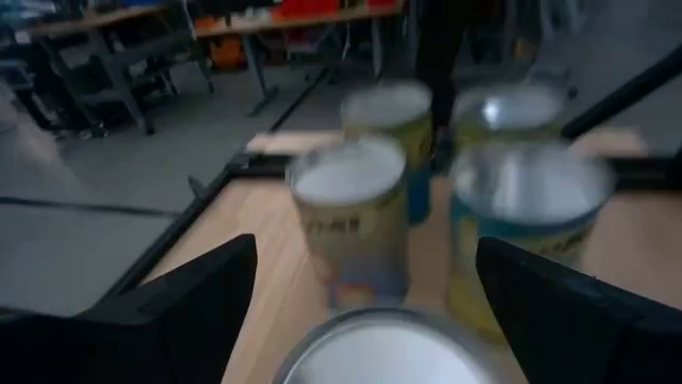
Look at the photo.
The spot at pixel [157, 99] has a depth from the camera of 4.07 m.
The spot at pixel [100, 141] has a depth from the camera of 3.43 m.
The spot at pixel [53, 108] has a depth from the camera of 3.20 m.
The spot at pixel [135, 96] has a depth from the camera of 3.50 m.
The spot at pixel [204, 123] has a depth from the camera of 3.41 m.
The spot at pixel [358, 272] has a depth from the camera of 0.20 m.
Measured from the camera, the spot at pixel [558, 325] is 0.07 m away.
